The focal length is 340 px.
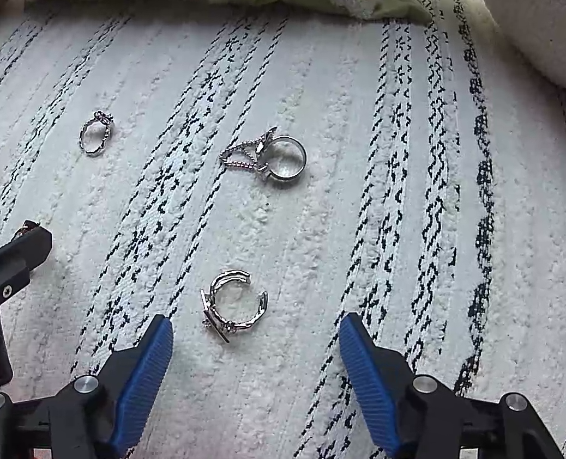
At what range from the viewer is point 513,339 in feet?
0.411

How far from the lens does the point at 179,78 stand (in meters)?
0.175

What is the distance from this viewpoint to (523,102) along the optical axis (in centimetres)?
17.4

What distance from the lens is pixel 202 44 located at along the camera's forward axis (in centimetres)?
18.5

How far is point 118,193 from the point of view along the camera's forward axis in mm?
149

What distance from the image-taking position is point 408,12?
0.630ft

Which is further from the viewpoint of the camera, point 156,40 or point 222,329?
point 156,40

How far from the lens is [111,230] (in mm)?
143

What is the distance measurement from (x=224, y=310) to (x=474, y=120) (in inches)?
6.71

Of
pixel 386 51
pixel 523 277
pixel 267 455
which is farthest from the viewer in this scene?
pixel 386 51

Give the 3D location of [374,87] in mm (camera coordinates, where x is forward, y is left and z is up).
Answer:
(171, -52, 79)

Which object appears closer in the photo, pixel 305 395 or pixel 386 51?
pixel 305 395

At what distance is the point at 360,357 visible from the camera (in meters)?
0.095

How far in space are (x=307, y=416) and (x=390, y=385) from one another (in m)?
0.056

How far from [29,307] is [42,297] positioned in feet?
0.035

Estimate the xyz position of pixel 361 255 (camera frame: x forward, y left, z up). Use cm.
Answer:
(13.9, -3.3, -1.1)
